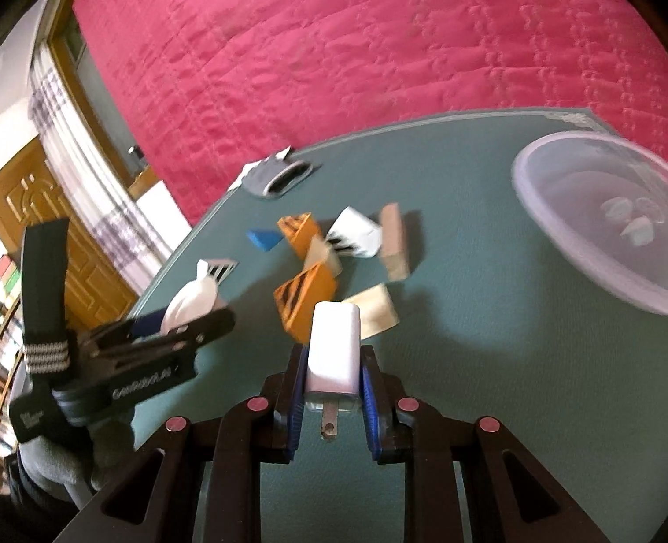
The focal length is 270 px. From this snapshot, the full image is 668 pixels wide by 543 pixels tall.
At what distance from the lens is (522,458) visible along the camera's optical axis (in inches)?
1.78

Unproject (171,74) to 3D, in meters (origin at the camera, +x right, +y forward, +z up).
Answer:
(-0.421, 0.475, 0.523)

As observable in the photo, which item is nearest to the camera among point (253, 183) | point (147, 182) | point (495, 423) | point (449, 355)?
point (495, 423)

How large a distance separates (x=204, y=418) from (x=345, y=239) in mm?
179

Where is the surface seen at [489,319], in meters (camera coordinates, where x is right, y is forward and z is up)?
(0.090, 0.137, -0.027)

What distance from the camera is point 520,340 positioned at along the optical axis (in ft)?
0.390

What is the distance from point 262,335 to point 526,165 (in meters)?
0.252

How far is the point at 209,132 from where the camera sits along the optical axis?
23.14 inches

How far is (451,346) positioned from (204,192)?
818mm

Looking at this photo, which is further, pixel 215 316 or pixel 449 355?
pixel 215 316

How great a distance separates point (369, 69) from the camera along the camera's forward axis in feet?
1.286

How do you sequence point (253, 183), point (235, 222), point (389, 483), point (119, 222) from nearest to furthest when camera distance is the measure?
point (389, 483), point (235, 222), point (253, 183), point (119, 222)

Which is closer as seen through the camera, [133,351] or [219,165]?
[133,351]

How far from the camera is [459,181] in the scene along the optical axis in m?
0.241

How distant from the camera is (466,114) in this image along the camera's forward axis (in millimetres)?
365

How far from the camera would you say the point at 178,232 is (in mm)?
1574

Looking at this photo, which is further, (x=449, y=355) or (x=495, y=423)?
(x=449, y=355)

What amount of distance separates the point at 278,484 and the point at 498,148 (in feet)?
1.246

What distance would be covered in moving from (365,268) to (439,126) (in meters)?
0.306

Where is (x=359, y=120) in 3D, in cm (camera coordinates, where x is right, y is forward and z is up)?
(5.0, 47.2, 29.6)

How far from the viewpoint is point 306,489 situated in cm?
10.9

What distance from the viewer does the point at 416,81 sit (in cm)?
38.1

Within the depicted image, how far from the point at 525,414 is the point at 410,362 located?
7.2cm
